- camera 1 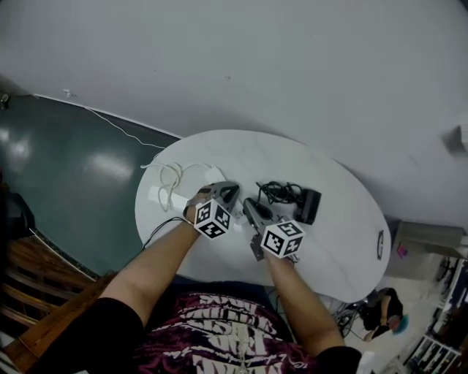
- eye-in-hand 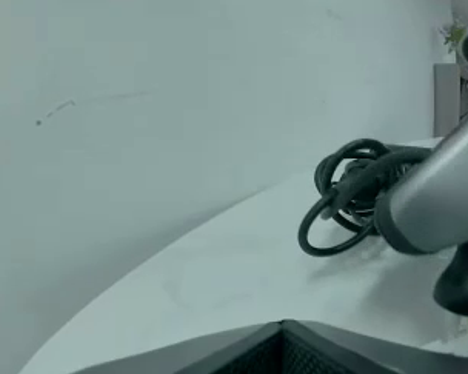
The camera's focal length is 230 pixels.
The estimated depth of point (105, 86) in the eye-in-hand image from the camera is 9.8 inches.
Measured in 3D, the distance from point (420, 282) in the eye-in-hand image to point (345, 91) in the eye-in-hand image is 18.6 inches.
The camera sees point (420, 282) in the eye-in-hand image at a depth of 5.0 inches.
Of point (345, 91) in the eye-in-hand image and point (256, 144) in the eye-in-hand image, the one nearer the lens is point (256, 144) in the eye-in-hand image.
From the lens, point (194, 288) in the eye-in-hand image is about 7.9 inches away.
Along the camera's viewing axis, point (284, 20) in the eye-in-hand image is 14.1 inches out.
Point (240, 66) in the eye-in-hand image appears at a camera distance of 13.1 inches.
